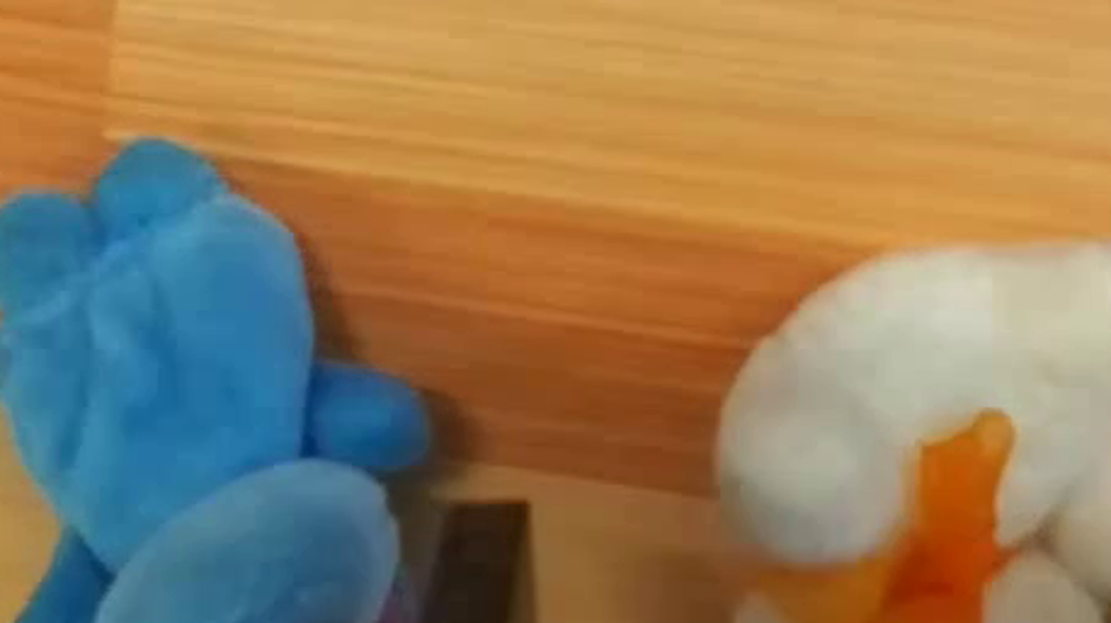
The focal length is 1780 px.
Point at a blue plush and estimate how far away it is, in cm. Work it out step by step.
Pixel: (207, 444)
Edge pixels: (22, 457), (425, 417)
Size in pixels = √((425 - 22)² + (457 - 417)²) = 405 px
Actual size ≈ 4.5 cm
Depth = focal length × actual size / size in pixels = 1780 × 4.5 / 405 = 19.8 cm
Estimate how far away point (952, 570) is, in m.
0.204
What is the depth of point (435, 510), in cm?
22.0
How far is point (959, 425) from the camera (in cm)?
20.4
